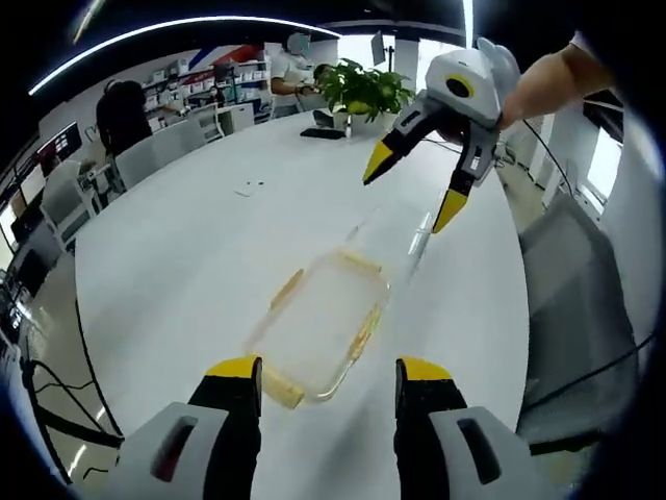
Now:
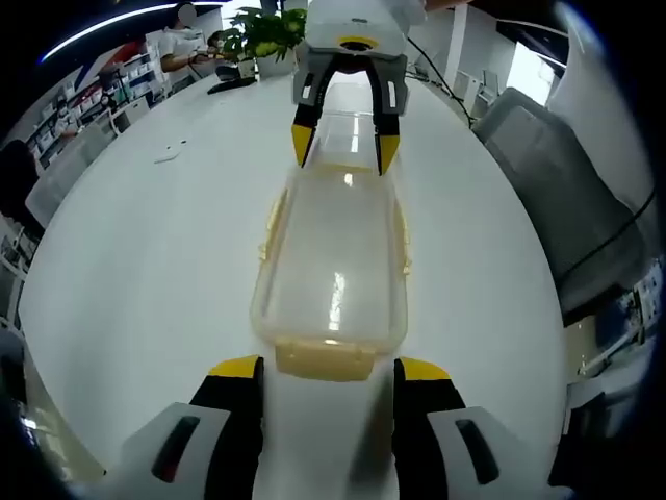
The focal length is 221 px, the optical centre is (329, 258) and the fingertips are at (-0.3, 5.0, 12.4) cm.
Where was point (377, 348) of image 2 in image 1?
[303, 391]
